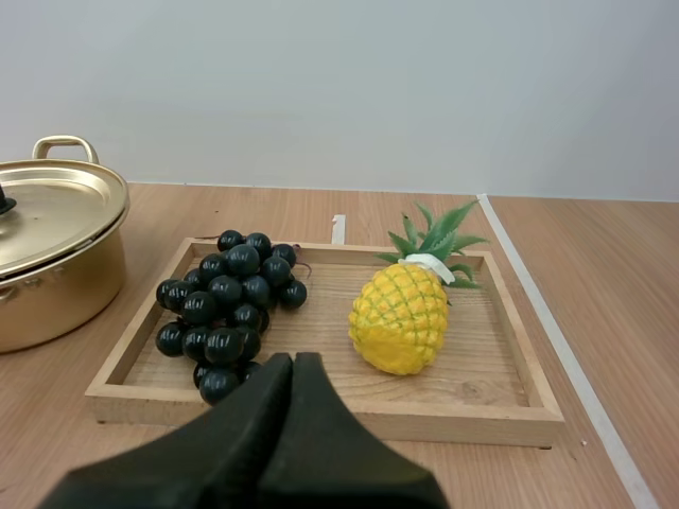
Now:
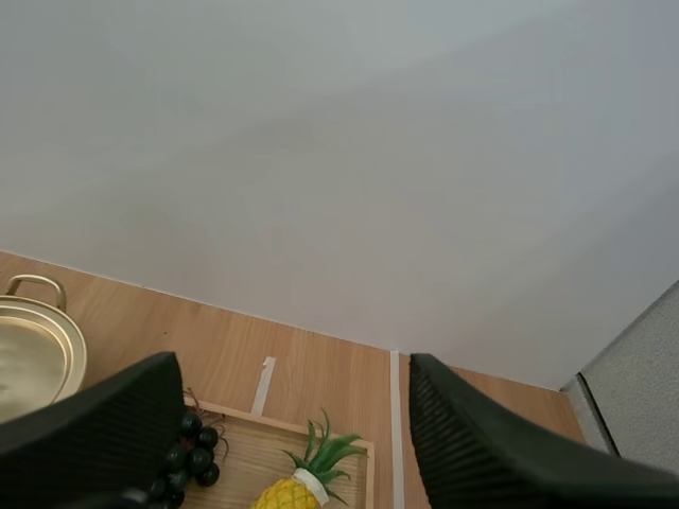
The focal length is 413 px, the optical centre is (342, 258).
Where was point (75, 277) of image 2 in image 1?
hidden
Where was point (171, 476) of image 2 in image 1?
[246, 284]
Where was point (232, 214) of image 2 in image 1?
[261, 45]
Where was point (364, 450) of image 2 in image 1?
[480, 258]
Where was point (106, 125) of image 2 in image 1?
out of view
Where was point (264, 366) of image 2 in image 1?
[334, 221]
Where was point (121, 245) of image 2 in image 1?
[153, 131]
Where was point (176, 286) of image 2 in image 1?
[220, 172]
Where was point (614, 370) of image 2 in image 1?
out of view
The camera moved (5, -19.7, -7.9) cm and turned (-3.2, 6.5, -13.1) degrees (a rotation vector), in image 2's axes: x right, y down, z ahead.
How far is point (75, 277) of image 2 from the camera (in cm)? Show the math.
Same point in image 1: hidden, so can't triangulate
Depth ≈ 51.8 cm
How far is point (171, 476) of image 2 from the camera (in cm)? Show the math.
Same point in image 1: (246, 284)
Lens distortion: small
Without the rotation = (246, 284) rotated by (3.2, -6.5, 13.1) degrees = (195, 233)
Parallax in y = 233 − 476 = -243 px
Pixels from centre = 233 − 258 = -25 px
Depth = (focal length × move down − pixels from centre × move ahead) ÷ parallax = (413 × (-19.7) − (-25) × (-7.9)) ÷ (-243) = (-8136.1 − 197.5) ÷ (-243) = -8333.6 ÷ (-243) = 34.3 cm
